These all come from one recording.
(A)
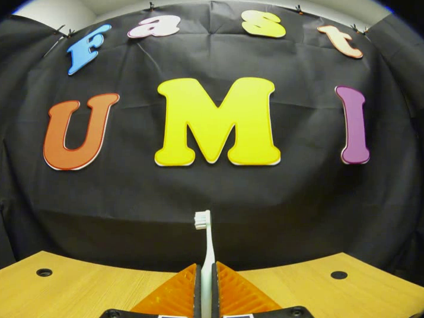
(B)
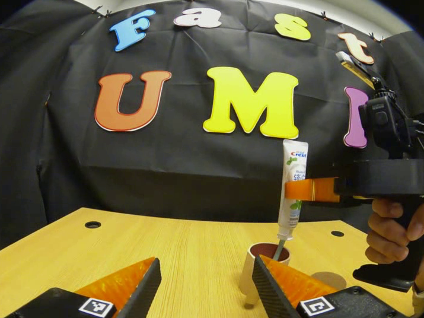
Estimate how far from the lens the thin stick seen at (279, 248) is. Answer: Approximately 240 mm.
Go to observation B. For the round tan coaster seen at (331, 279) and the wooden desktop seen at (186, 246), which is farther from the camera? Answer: The wooden desktop is the farther one.
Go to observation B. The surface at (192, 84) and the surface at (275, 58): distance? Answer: Roughly 359 mm.
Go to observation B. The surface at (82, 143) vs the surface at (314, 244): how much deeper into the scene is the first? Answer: The surface at (82, 143) is 149 mm farther back.
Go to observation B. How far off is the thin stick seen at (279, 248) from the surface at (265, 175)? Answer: Just about 401 mm.
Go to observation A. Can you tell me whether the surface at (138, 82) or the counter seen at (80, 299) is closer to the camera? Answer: The nearer one is the counter seen at (80, 299).
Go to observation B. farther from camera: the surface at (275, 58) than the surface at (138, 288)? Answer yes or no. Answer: Yes
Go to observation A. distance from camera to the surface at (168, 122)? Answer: Close to 494 mm.
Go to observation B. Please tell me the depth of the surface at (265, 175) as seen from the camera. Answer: Its depth is about 623 mm.
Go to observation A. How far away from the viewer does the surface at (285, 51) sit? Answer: That's 570 mm.
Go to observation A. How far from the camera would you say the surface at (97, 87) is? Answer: That's 515 mm.
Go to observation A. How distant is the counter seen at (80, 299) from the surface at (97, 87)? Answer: That's roughly 688 mm.
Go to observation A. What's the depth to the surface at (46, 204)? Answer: Approximately 407 mm.
